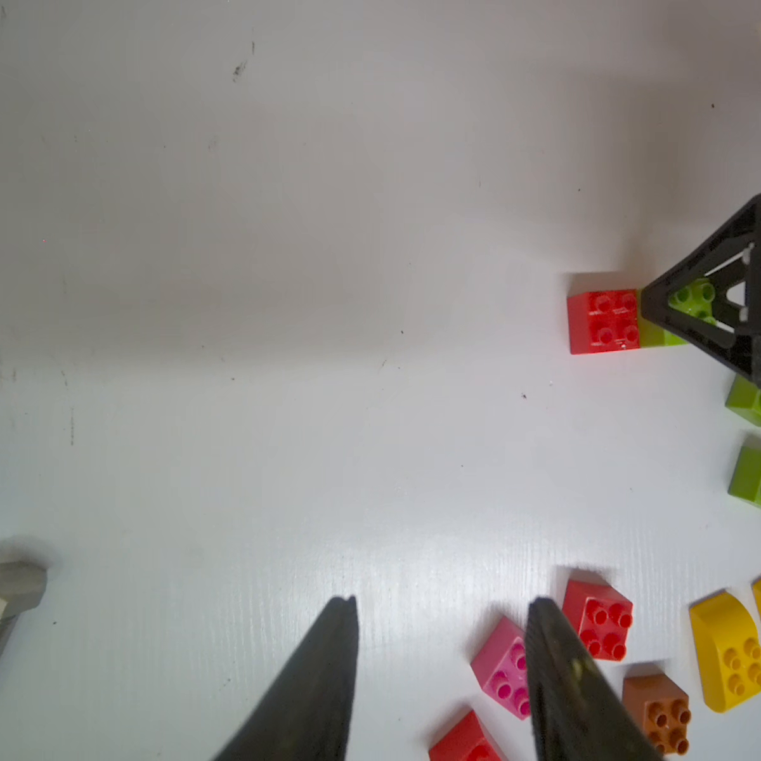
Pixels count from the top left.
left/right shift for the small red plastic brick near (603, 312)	88 mm right
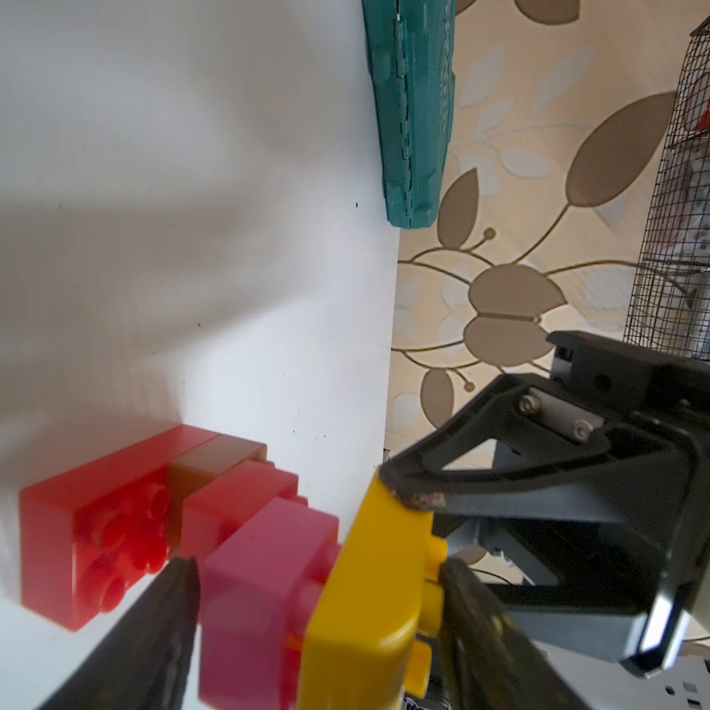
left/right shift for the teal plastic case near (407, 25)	68 mm right
